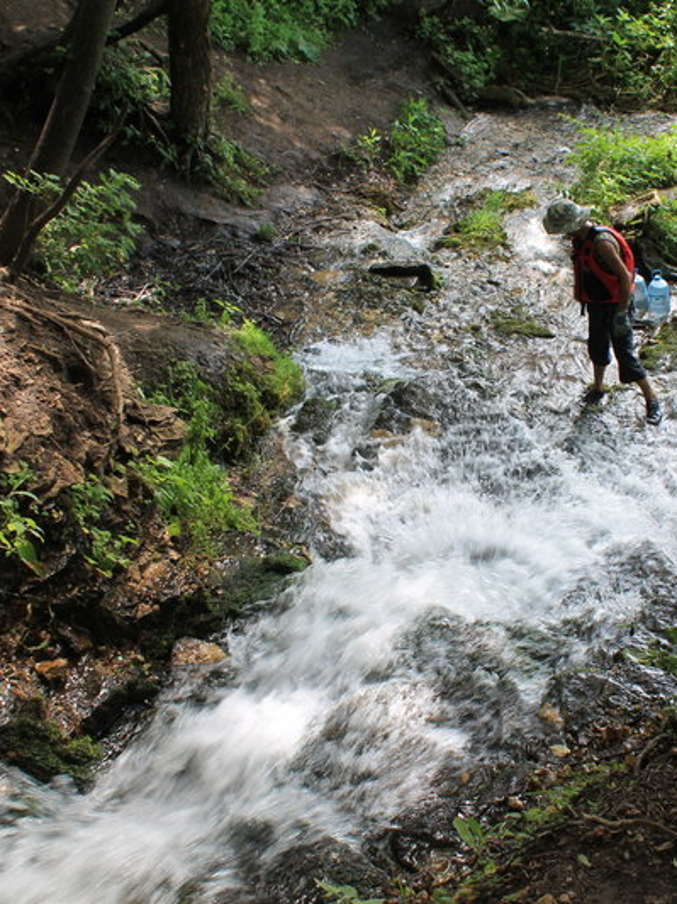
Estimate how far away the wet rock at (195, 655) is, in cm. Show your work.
Endpoints: (171, 655), (227, 654)
Real span ≈ 34.5 cm
Apparent span = sqrt((227 - 171)^2 + (655 - 654)^2) = 56 px
Focal length ≈ 880 px
Distance from the camera = focal length * real span / apparent span = 880 * 34.5 / 56 = 542.1 cm
